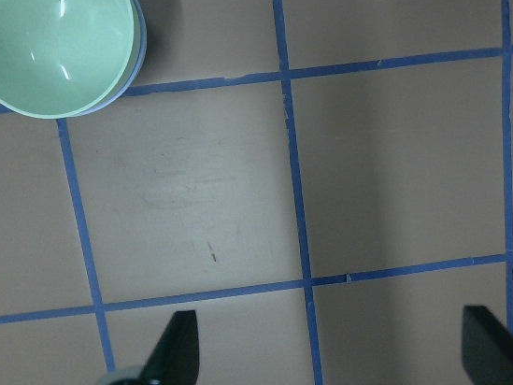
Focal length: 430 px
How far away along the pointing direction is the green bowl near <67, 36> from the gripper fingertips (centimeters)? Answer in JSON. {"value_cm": 29.0}
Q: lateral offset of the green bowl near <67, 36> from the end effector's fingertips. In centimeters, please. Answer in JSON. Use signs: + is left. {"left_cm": 24.0}
